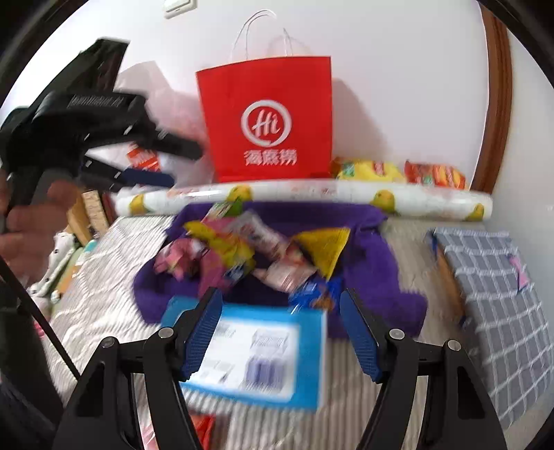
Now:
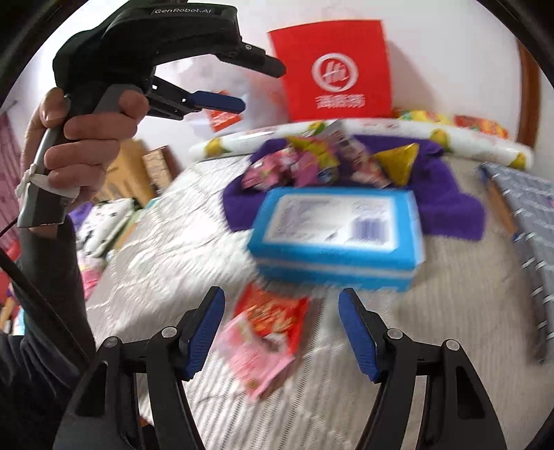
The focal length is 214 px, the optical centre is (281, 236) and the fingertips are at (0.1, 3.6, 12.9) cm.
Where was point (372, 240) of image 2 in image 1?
[267, 386]
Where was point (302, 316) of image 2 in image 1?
[209, 431]
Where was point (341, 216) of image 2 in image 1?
[235, 352]
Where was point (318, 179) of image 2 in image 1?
[226, 279]
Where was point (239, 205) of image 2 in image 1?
[148, 300]
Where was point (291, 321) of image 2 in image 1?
[199, 435]
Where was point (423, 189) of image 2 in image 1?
[355, 275]
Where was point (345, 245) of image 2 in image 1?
[238, 390]
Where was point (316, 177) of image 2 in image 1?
[223, 278]
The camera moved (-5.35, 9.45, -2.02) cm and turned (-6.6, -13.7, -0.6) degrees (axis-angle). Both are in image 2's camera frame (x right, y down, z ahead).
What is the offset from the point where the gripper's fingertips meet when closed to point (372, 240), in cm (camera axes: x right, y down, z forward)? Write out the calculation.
Same point in image 1: (267, 386)
Lens distortion: too large to triangulate
Depth by eye ~ 16.5 cm
Right of the camera ~ 7.5 cm
Down from the camera ~ 0.4 cm
From the fingertips = (right, down, depth) - fingertips = (7.5, 0.4, 16.5) - (0.1, 3.6, 12.9) = (7.4, -3.2, 3.6) cm
Between the fingers? no
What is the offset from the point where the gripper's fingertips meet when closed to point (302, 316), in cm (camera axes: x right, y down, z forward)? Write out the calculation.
Same point in image 1: (209, 431)
Lens distortion: too large to triangulate
Depth by eye ~ 18.0 cm
Right of the camera ~ 1.8 cm
Down from the camera ~ 7.2 cm
From the fingertips = (right, down, depth) - fingertips = (1.8, 7.2, 18.0) - (0.1, 3.6, 12.9) = (1.7, 3.6, 5.1) cm
Between the fingers? no
